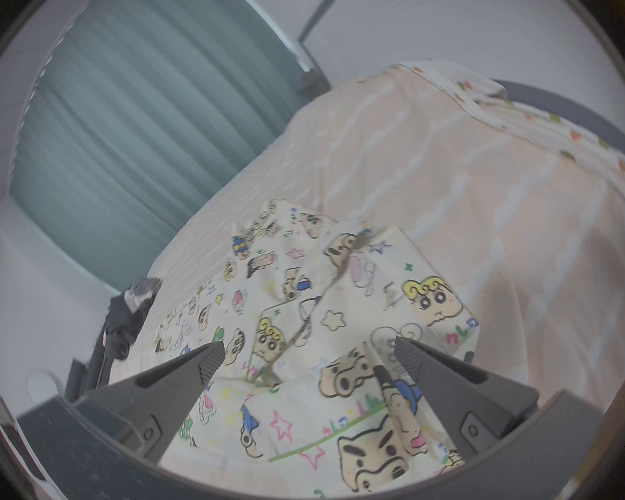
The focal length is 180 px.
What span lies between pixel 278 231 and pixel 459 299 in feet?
0.845

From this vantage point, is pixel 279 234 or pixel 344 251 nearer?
pixel 344 251

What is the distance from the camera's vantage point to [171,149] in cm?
109.1

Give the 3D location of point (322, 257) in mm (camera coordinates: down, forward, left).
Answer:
(8, 197, -11)

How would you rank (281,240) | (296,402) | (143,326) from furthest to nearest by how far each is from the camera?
(143,326) > (281,240) > (296,402)

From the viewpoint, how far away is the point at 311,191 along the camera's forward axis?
335mm

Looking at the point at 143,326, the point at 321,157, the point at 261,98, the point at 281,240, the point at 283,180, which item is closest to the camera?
the point at 281,240

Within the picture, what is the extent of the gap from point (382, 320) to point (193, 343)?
1.067ft

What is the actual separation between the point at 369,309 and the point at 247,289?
0.584 ft

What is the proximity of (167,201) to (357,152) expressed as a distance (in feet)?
5.716

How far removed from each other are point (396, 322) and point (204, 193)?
1709 mm

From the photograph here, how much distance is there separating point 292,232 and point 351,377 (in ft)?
0.717

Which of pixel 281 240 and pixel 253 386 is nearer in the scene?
pixel 253 386

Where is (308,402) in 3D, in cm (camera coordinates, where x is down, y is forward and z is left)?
(11.9, 11.6, 0.2)

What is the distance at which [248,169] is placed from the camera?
95.1cm

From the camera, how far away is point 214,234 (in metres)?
0.569

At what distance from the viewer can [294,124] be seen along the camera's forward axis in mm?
614

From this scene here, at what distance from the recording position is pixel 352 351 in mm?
128

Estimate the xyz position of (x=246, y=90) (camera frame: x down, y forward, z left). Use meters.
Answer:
(-1.200, 1.049, 0.485)

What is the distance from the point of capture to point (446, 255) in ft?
0.469

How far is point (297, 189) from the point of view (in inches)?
14.94

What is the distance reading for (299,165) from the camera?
0.443 m

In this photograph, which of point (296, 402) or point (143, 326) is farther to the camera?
point (143, 326)
